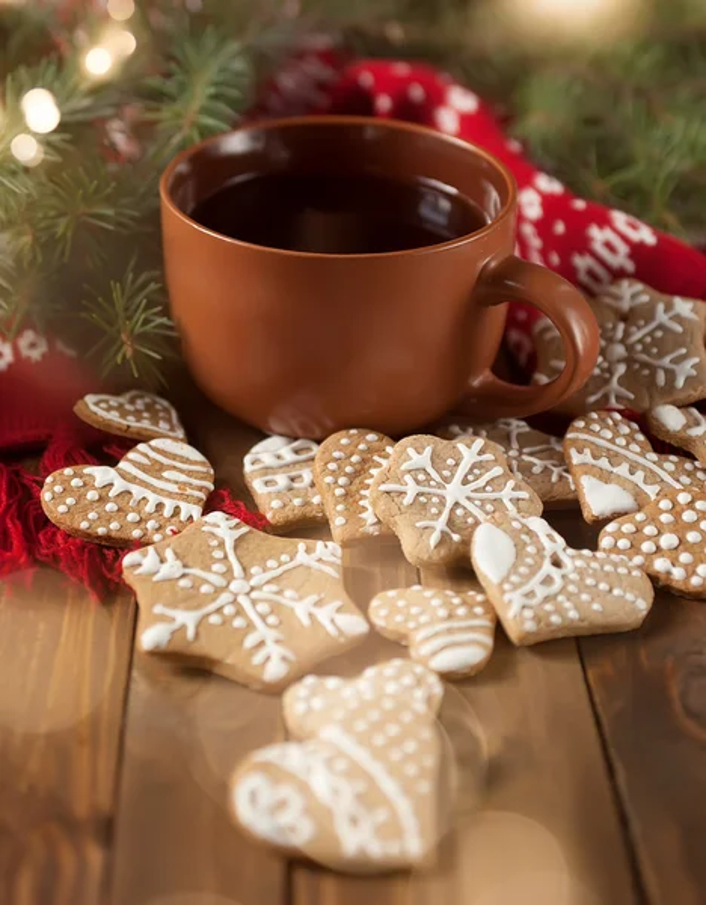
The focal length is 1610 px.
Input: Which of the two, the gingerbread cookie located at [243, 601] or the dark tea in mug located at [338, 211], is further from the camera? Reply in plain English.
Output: Comparing how far the gingerbread cookie located at [243, 601] and the dark tea in mug located at [338, 211] are from the camera, the farther is the dark tea in mug.
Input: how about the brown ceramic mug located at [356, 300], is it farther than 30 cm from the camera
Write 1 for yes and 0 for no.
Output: 1
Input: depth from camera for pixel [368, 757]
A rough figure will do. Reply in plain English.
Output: The camera sees pixel [368, 757] at a depth of 40 cm.
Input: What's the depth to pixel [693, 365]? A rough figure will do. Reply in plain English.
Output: The distance between the lens and pixel [693, 365] is 52 cm.
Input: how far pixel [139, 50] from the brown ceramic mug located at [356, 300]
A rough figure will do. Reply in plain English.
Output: In the real scene, pixel [139, 50] and the brown ceramic mug located at [356, 300] are separated by 15 cm, point to point.
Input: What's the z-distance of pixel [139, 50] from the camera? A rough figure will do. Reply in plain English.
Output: The distance from the camera to pixel [139, 50] is 55 cm.
